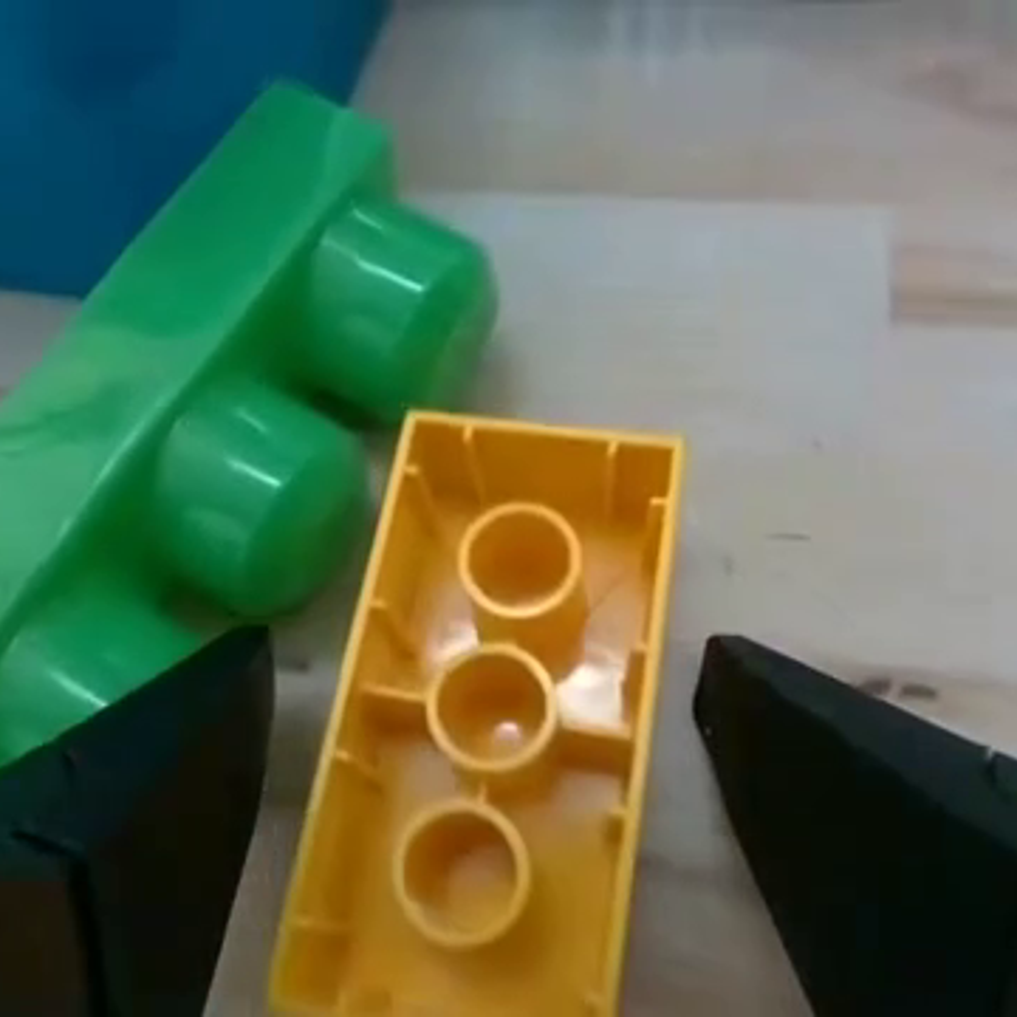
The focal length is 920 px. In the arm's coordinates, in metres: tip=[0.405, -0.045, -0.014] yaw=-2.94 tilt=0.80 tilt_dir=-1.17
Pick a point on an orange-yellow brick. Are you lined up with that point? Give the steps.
Orange-yellow brick: pixel (476, 710)
Going straight down, the gripper lands at: (493, 667)
Gap right in the image ≈ -0.001 m
Gap up in the image ≈ -0.007 m
Image right, in the arm's axes = (cos(yaw), sin(yaw)) = (cos(-2.94), sin(-2.94)) = (-0.980, -0.200)
Image up, in the arm's axes = (-sin(yaw), cos(yaw)) = (0.200, -0.980)
Move = gap right × image right + gap up × image up = -0.001 × (-0.980, -0.200) + (-0.007) × (0.200, -0.980) = (0.000, 0.007) m
Target = tip + move = (0.405, -0.045) + (0.000, 0.007) = (0.405, -0.038) m
Length of the move = √(0.000² + 0.007²) = 0.007 m
Lined up (within 0.02 m)? 0.007 < 0.02, so yes
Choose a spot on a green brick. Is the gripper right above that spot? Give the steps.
Green brick: pixel (108, 509)
Going straight down, the gripper lands at: (493, 667)
Gap right in the image ≈ -0.037 m
Gap up in the image ≈ 0.012 m
Image right, in the arm's axes = (cos(yaw), sin(yaw)) = (cos(-2.94), sin(-2.94)) = (-0.980, -0.200)
Image up, in the arm's axes = (-sin(yaw), cos(yaw)) = (0.200, -0.980)
Move = gap right × image right + gap up × image up = -0.037 × (-0.980, -0.200) + 0.012 × (0.200, -0.980) = (0.039, -0.004) m
Target = tip + move = (0.405, -0.045) + (0.039, -0.004) = (0.444, -0.049) m
Length of the move = √(0.039² + (-0.004)²) = 0.039 m
Lined up (within 0.02 m)? 0.039 ≥ 0.02, so no
